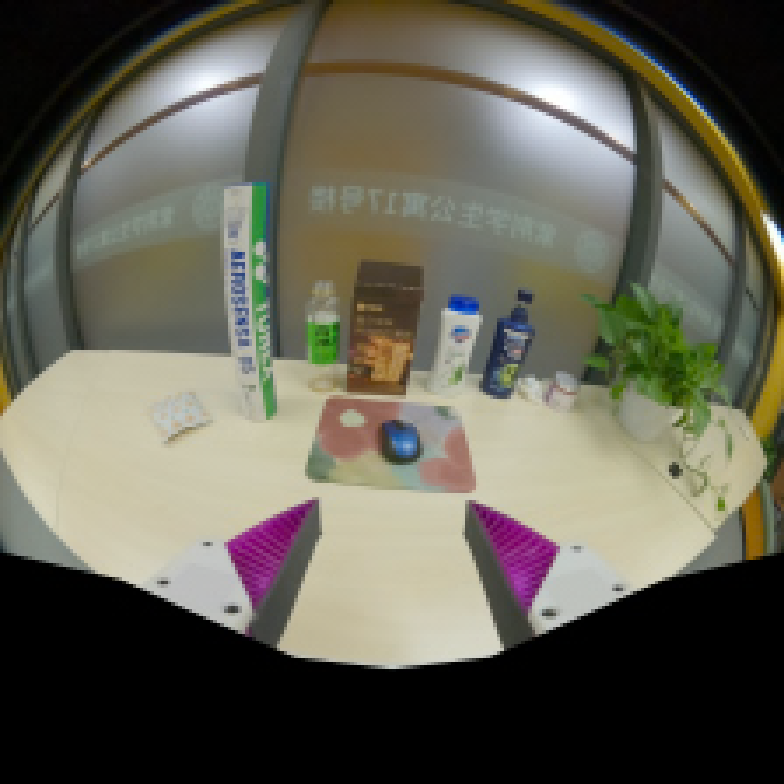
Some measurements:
The horizontal direction the mouse must move in the image to reach the white pot @ (x=642, y=418) is right.
Horizontal move in the image needed to bring the white bottle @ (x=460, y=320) to the white pot @ (x=642, y=418): right.
If the robot picked up the white pot @ (x=642, y=418), it would carry it to the brown carton @ (x=386, y=299) by moving it to the left in the frame.
The white bottle is the target; the vertical direction the mouse needs to travel in the image is up.
the on-screen vertical direction for getting the mouse to the brown carton @ (x=386, y=299) is up
